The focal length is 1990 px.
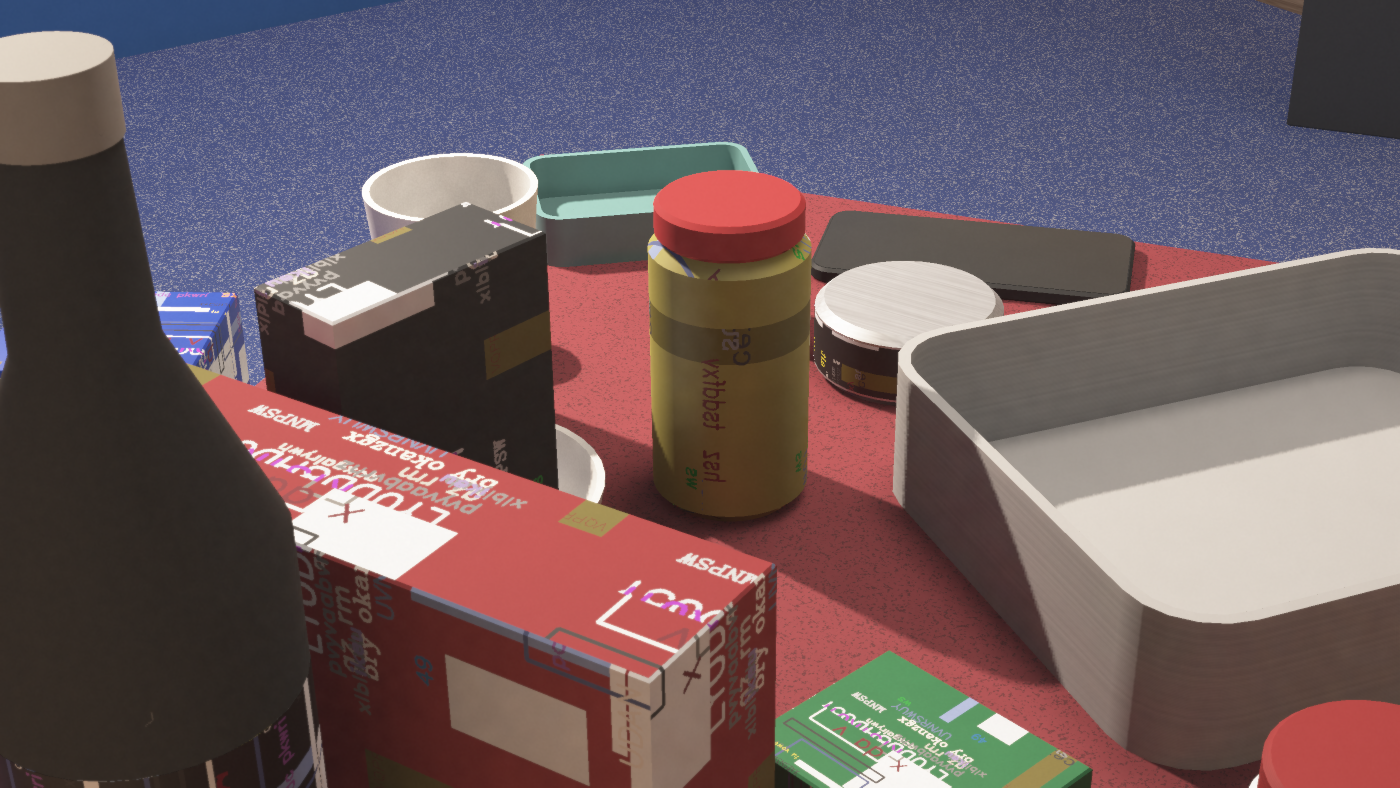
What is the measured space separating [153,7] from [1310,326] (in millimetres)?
3299

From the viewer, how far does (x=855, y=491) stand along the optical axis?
2.687 feet

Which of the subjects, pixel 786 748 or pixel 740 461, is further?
pixel 740 461

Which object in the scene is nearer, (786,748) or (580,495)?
(786,748)

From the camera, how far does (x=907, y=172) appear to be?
10.804ft

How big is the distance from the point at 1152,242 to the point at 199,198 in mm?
1513

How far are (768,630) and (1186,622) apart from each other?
0.634 feet

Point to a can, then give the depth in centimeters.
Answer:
(888,318), 87.9 centimeters

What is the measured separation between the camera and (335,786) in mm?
541

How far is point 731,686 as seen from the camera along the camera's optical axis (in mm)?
492

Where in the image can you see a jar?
(729, 343)

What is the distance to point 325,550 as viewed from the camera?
0.503 metres

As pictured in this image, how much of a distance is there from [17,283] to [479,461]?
0.246m

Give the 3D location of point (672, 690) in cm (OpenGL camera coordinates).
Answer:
(-0.6, -6.9, -46.5)

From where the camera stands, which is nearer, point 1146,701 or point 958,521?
point 1146,701

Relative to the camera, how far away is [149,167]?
131.60 inches

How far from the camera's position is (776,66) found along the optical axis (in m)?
3.751

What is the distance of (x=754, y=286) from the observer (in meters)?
0.744

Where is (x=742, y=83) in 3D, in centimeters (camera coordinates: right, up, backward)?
(7.8, 57.2, -367.2)
